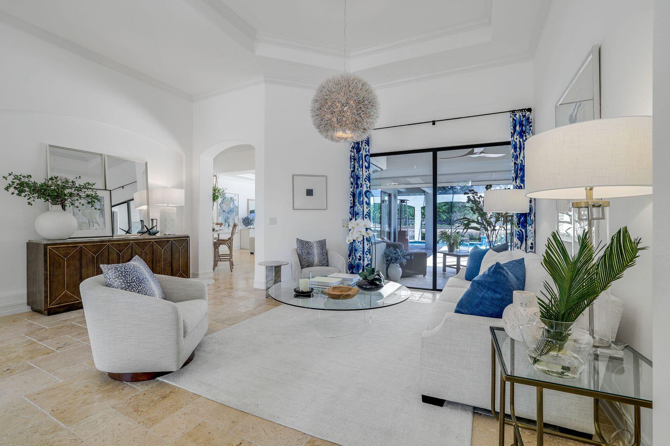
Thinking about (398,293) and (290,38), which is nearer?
(398,293)

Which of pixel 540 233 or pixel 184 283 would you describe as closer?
pixel 184 283

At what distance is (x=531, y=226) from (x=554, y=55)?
2016mm

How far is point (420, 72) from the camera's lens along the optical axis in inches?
193

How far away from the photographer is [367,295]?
2.98 meters

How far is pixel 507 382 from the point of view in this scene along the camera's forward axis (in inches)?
72.2

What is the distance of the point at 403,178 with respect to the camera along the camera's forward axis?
5184mm

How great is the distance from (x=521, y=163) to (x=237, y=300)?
4.33 metres

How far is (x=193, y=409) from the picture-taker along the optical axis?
1913 mm

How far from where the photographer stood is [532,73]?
4328 mm

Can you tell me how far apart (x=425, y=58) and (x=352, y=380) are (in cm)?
431

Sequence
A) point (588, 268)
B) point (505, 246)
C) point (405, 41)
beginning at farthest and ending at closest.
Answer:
point (405, 41)
point (505, 246)
point (588, 268)

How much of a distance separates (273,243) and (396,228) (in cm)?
207

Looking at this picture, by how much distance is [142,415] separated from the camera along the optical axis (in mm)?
1858

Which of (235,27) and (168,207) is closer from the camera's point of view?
(235,27)

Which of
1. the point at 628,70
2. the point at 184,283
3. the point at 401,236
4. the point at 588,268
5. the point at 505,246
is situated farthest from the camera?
the point at 401,236

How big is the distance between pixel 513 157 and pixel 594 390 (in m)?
3.90

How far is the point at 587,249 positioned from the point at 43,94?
5709 mm

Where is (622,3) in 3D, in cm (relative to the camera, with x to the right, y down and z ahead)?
(157, -120, 171)

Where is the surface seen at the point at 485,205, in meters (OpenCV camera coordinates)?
(1.71, -0.21, 3.57)

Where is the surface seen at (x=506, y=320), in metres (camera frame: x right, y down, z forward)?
(0.79, 0.45, 1.44)

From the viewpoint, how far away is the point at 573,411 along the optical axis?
1621mm

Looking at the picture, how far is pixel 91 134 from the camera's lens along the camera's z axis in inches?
177
